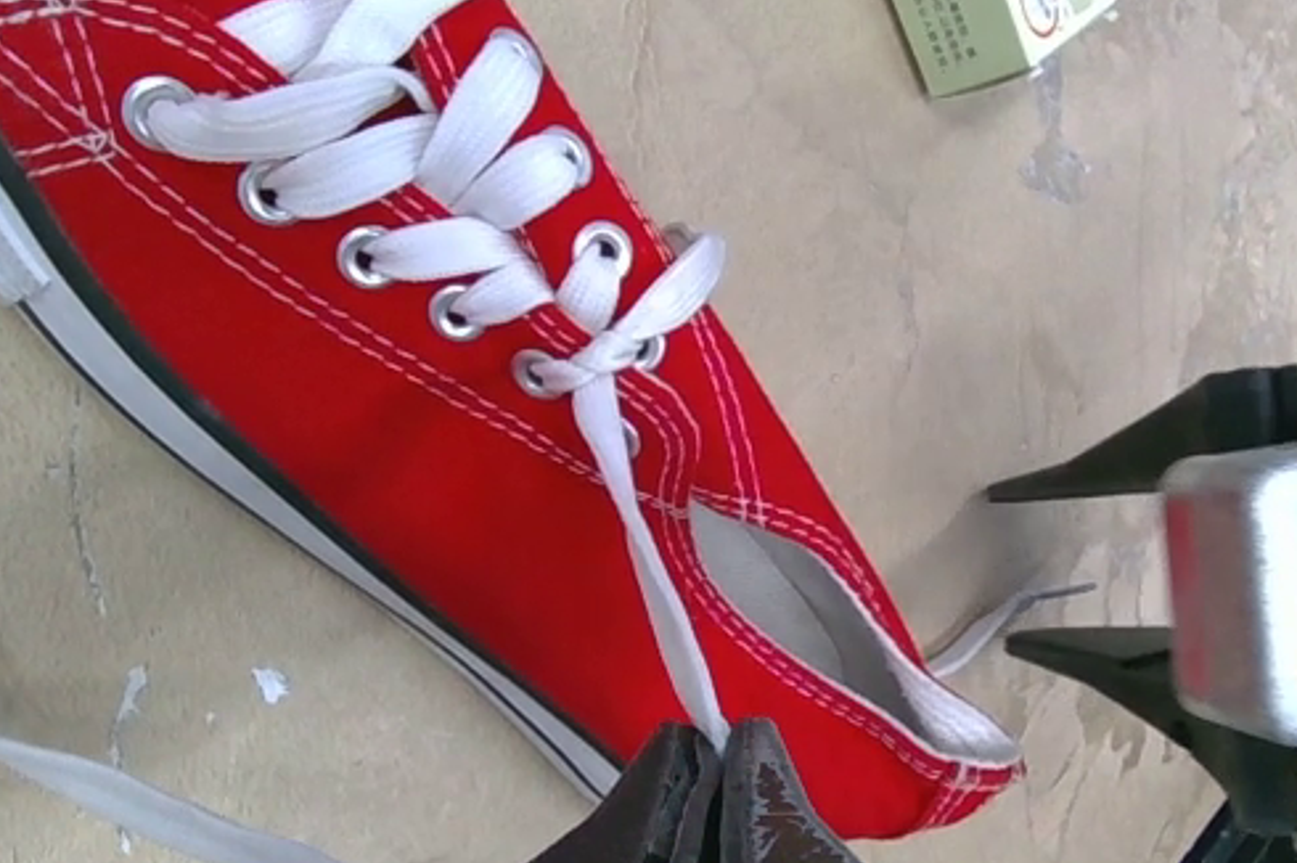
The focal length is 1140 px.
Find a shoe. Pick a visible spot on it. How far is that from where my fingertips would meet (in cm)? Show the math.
Where the fingertips would meet: at (722, 746), depth ~ 14.8 cm
Shoe: at (255, 160), depth ~ 16.0 cm
Forward = object depth - fingertip depth = 16.0 - 14.8 = 1.2 cm
Right of the fingertips ~ -6.7 cm
Down from the fingertips ~ -8.0 cm
Total distance = sqrt(forward**2 + right**2 + down**2) = sqrt(1.2**2 + (-6.7)**2 + (-8.0)**2) = 10.5 cm
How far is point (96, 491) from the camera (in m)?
0.18
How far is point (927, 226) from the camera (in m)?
0.31
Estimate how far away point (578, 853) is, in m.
0.10
